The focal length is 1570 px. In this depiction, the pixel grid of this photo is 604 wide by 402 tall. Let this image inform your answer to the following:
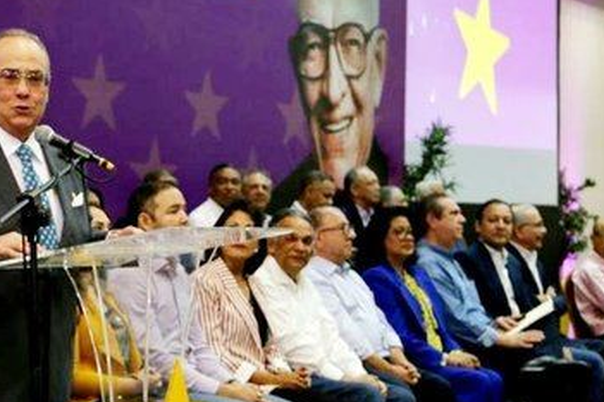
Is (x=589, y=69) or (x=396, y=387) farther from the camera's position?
(x=589, y=69)

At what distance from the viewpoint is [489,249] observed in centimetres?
743

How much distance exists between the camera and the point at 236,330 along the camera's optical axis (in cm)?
541

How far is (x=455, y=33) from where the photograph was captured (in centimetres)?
1125

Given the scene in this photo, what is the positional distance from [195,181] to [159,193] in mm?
3557

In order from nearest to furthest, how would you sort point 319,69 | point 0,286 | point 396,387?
point 0,286
point 396,387
point 319,69

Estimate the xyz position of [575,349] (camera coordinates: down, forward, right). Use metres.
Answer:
(0.71, 7.59, 1.31)

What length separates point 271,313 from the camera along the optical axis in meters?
5.67

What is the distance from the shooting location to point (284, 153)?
9276mm

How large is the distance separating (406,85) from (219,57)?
2219 mm

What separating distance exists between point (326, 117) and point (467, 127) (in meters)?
2.00

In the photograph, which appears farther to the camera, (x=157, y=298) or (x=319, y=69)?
(x=319, y=69)

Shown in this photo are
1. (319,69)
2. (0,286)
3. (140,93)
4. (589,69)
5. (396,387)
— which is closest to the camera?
(0,286)

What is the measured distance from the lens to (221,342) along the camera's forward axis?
5374mm

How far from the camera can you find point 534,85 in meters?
12.4

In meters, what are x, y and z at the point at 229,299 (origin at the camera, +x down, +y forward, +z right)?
(0.34, 5.41, -0.25)

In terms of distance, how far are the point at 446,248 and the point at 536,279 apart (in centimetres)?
77

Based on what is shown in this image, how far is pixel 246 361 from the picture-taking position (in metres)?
5.43

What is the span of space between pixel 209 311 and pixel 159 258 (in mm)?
2016

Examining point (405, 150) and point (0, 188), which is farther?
point (405, 150)

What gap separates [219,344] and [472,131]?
250 inches

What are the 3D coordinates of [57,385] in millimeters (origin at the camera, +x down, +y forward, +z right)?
(377, 3186, -498)

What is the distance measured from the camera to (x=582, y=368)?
7.16 meters
